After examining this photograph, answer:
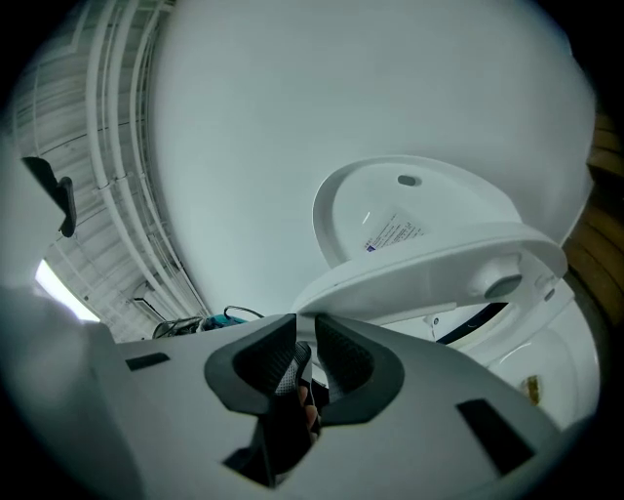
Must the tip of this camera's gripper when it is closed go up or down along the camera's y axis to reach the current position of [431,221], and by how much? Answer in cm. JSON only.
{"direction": "up", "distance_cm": 10.7}

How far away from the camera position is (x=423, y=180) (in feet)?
0.779

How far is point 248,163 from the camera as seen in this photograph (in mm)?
460

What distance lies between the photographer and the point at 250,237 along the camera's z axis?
0.647 meters

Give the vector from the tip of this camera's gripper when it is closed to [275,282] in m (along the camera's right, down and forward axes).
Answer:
(-0.159, 0.127, 0.612)

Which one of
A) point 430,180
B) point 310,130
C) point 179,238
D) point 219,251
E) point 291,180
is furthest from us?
point 179,238

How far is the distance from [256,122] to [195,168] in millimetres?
518

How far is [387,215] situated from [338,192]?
0.438 feet

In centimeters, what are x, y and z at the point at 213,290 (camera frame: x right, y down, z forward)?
(-108.1, 49.6, 146.7)

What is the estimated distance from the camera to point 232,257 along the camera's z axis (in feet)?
2.705

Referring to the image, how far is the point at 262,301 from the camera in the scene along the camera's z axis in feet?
2.974

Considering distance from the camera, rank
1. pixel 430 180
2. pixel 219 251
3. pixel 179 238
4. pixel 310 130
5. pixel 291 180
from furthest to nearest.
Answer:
pixel 179 238 > pixel 219 251 > pixel 291 180 > pixel 310 130 > pixel 430 180

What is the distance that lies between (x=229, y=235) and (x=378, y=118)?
2.572 feet

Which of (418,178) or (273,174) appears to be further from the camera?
(273,174)

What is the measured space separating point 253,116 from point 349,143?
1.065 feet

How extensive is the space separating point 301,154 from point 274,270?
1.627 ft

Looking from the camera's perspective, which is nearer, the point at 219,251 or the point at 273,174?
the point at 273,174

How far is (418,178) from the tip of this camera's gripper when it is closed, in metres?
0.328

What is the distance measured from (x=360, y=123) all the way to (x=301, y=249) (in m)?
0.411

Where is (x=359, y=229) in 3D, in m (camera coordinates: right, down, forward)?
(0.130, -0.046, 0.368)

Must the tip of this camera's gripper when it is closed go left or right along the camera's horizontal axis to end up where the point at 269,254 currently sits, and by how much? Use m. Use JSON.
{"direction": "left", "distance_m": 0.163}

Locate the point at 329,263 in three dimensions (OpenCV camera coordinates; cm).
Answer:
(5.8, 4.7, 41.7)

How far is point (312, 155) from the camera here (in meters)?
0.351

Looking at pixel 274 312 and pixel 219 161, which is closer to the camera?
pixel 219 161

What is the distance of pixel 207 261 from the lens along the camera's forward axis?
110.4 cm

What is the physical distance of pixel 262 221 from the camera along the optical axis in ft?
1.824

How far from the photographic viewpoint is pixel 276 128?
35.4 cm
